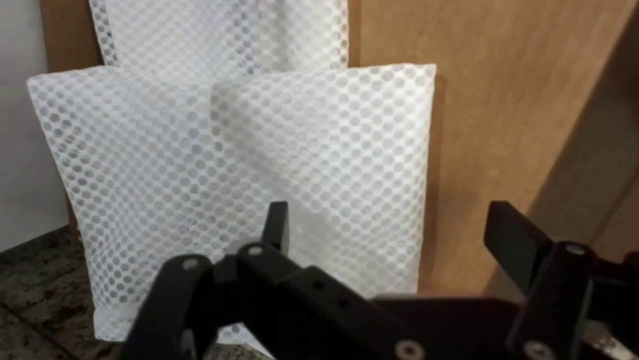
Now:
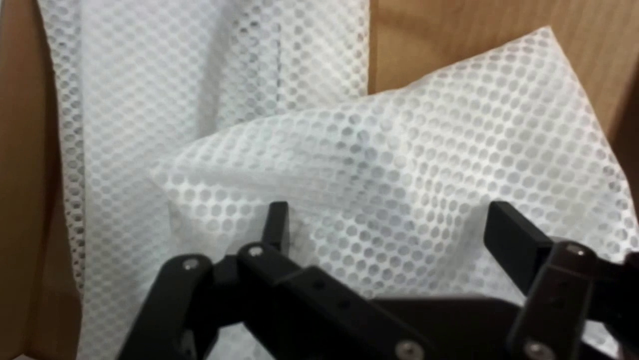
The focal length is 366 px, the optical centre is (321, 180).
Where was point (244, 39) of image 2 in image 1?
out of view
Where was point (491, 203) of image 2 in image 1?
moved
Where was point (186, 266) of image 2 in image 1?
on the gripper
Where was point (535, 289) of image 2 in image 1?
on the gripper
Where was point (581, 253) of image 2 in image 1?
on the gripper
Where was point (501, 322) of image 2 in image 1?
on the gripper
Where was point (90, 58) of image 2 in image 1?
out of view
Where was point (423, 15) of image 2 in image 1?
out of view
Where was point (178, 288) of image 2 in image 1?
on the gripper
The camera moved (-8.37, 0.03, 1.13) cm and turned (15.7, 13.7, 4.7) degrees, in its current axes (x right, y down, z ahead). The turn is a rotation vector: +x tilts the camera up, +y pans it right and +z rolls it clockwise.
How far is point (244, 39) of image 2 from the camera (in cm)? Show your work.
Match in image 1: out of view, so can't triangulate
Depth ≈ 17.0 cm
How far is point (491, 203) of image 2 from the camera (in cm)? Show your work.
Match in image 1: it moved, so can't triangulate
Depth ≈ 15.7 cm
